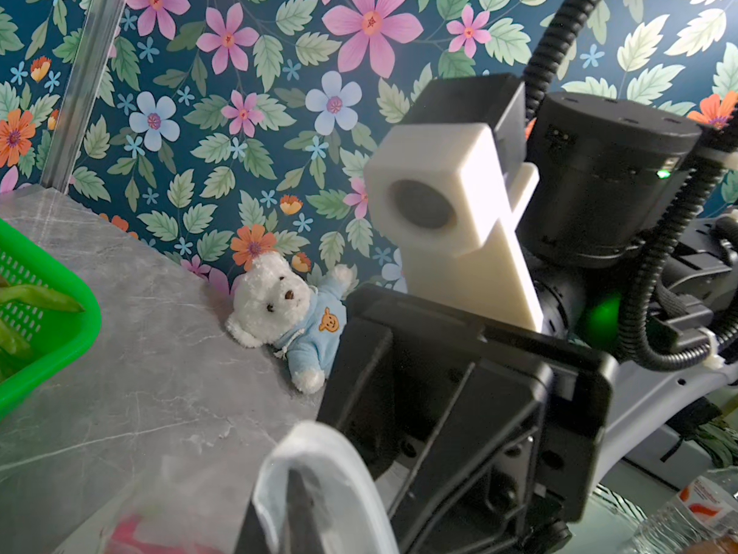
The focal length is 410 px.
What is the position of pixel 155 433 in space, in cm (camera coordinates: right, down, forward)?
(-22.3, 15.3, 39.5)

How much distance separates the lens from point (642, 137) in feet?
0.549

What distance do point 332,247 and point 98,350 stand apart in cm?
41.6

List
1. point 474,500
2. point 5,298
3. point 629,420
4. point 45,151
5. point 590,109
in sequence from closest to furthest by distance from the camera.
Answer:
point 474,500, point 590,109, point 5,298, point 629,420, point 45,151

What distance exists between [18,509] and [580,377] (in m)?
0.375

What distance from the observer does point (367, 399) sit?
0.491ft

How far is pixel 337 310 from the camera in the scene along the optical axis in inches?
25.84

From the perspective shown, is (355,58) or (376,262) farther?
(376,262)

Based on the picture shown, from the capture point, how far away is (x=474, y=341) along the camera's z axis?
14.5 centimetres

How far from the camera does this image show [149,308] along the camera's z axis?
1.736 ft

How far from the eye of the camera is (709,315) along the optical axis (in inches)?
9.80

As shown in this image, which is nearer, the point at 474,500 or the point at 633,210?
the point at 474,500

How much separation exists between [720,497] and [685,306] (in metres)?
0.781

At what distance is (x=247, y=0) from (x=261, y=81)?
109 mm

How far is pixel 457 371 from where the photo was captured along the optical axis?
0.146 m

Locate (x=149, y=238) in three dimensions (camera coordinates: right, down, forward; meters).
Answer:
(-0.414, -0.067, 0.700)

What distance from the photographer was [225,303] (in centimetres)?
65.6

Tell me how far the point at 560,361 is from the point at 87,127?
768 millimetres

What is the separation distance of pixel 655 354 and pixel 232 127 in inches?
24.09

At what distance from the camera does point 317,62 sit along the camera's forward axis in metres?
0.621

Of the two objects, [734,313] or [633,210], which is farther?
[734,313]

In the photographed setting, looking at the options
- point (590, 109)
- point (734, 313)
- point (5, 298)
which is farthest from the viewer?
point (5, 298)

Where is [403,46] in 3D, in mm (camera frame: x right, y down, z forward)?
(46, -328, 628)
